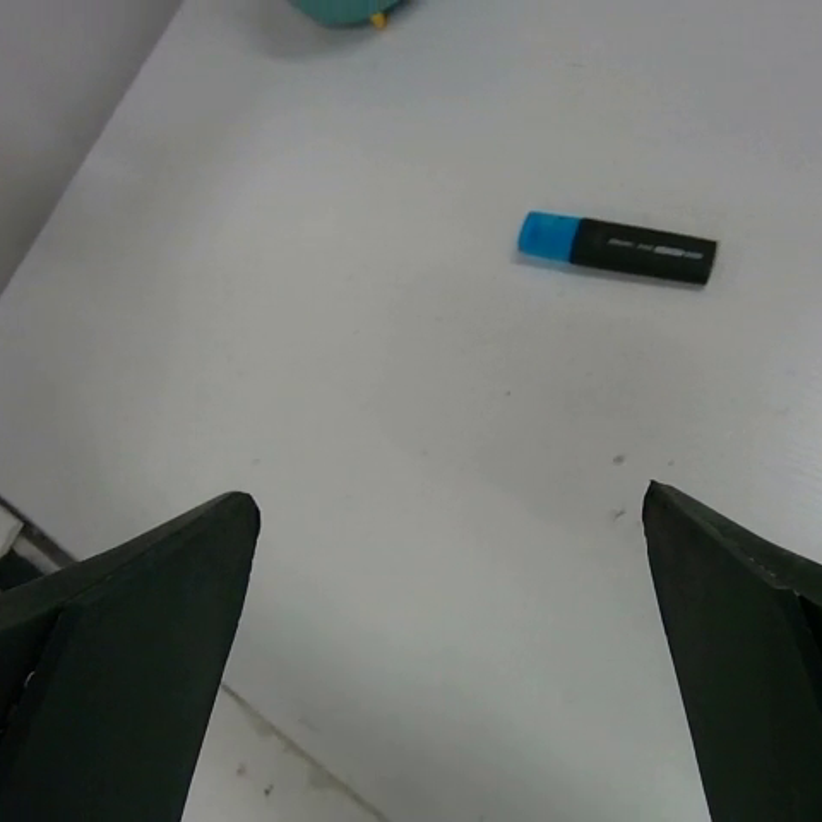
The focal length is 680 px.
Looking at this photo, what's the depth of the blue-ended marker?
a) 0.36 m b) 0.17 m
a)

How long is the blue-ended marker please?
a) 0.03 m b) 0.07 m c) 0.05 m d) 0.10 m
d)

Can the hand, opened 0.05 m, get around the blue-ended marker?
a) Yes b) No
a)

